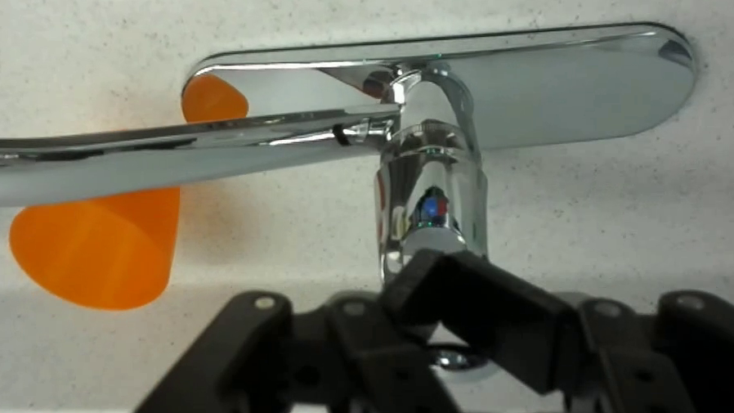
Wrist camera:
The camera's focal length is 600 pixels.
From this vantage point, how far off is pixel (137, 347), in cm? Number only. 44.4
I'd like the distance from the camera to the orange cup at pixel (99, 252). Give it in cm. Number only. 29.8
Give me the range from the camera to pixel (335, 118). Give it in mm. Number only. 244
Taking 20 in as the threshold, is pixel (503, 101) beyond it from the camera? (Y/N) N
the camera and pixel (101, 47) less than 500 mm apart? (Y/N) Y
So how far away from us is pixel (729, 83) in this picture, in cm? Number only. 30.8
